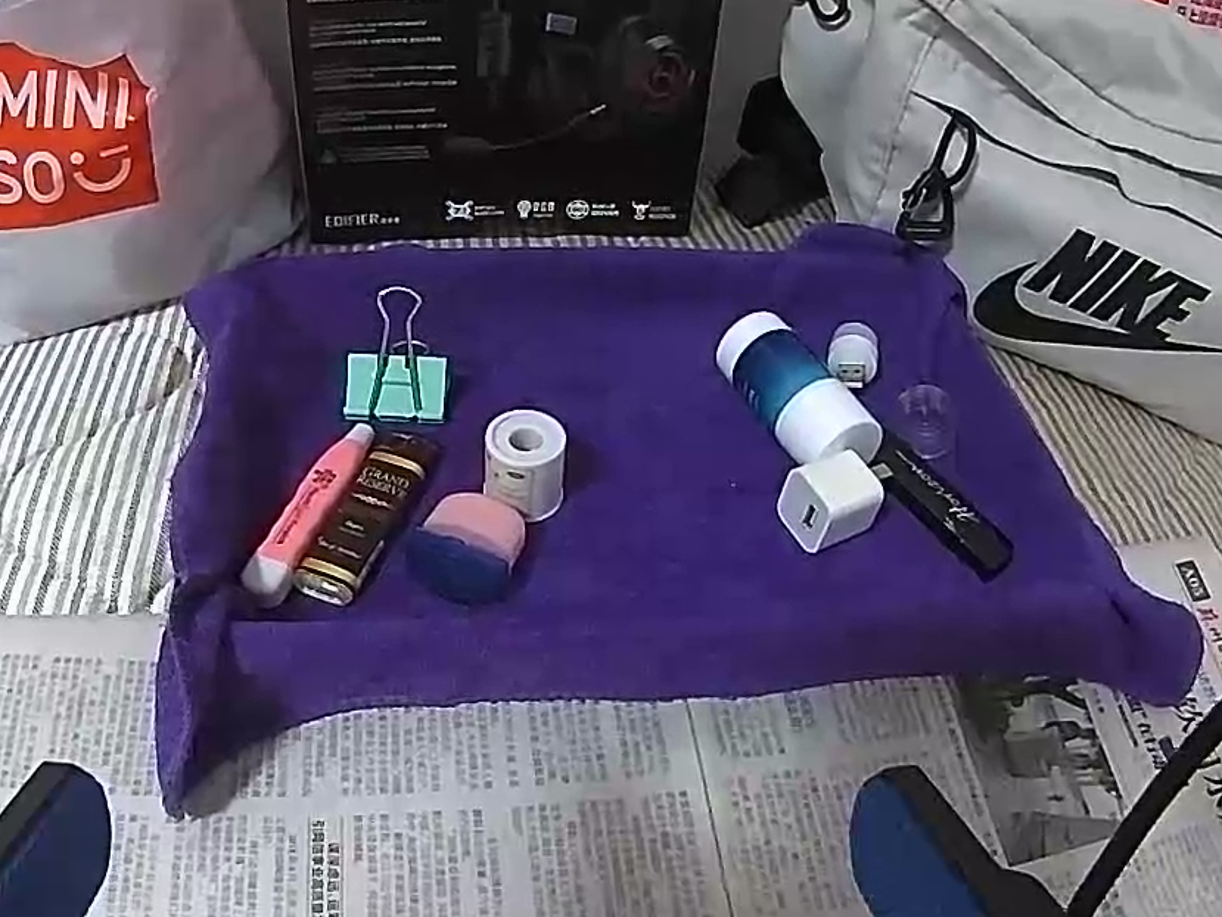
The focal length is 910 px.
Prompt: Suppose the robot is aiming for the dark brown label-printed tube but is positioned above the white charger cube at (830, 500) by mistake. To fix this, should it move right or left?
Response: Left.

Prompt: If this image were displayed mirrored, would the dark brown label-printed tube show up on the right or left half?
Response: Right.

